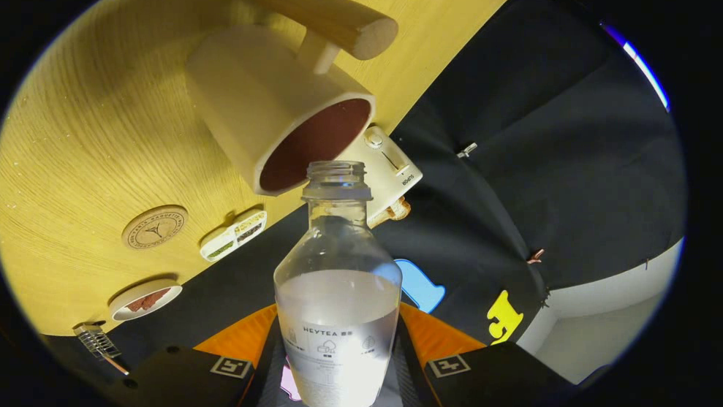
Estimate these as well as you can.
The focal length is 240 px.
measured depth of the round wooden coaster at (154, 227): 184 millimetres
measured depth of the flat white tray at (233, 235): 365 millimetres
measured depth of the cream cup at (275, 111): 68 millimetres
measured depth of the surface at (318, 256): 97 millimetres
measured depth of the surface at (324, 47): 64 millimetres
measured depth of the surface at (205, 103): 83 millimetres
